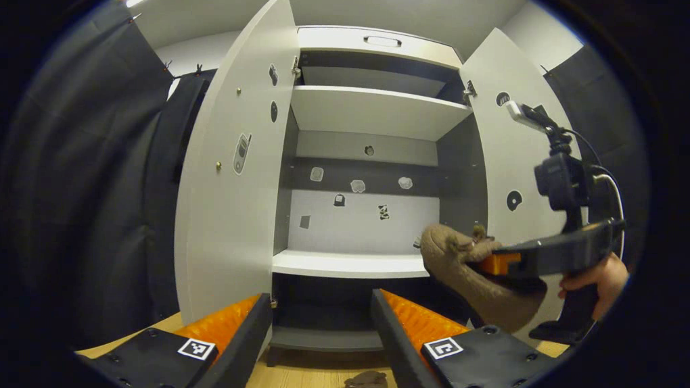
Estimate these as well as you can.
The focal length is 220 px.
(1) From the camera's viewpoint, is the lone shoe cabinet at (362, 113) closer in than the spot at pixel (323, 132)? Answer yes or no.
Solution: Yes.
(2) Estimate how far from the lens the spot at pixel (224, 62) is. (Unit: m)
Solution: 0.173 meters, roughly.
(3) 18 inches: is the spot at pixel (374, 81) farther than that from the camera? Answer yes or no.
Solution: Yes.
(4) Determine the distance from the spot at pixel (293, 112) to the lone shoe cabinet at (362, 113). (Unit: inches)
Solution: 9.0 inches or so.
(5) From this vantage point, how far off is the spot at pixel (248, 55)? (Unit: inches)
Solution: The spot at pixel (248, 55) sits about 8.2 inches away.
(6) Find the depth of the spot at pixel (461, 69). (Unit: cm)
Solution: 53.9 centimeters, roughly.
